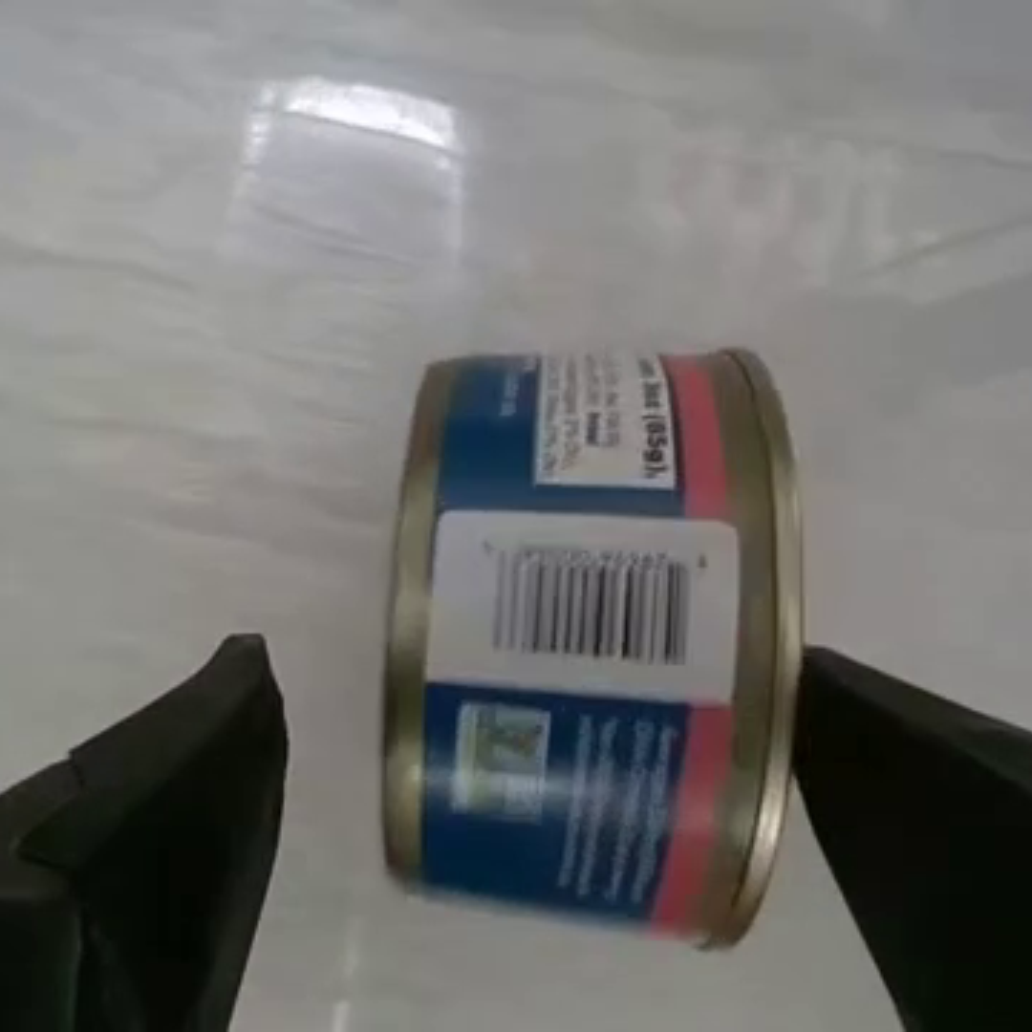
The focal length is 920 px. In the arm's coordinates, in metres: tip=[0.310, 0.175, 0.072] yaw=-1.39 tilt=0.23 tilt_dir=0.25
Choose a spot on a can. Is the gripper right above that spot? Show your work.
Can: at (594, 606)
Going straight down, the gripper lands at: (546, 671)
Error right in the picture ≈ 0.003 m
Error up in the picture ≈ 0.011 m
Picture right, in the arm's axes = (cos(yaw), sin(yaw)) = (cos(-1.39), sin(-1.39)) = (0.180, -0.984)
Picture up, in the arm's axes = (-sin(yaw), cos(yaw)) = (0.984, 0.180)
Move = error right * picture right + error up * picture up = 0.003 * (0.180, -0.984) + 0.011 * (0.984, 0.180) = (0.011, -0.001) m
Target = tip + move = (0.310, 0.175) + (0.011, -0.001) = (0.321, 0.174) m
Length of the move = sqrt(0.011^2 + (-0.001)^2) = 0.011 m
Lined up (within 0.02 m)? 0.011 < 0.02, so yes
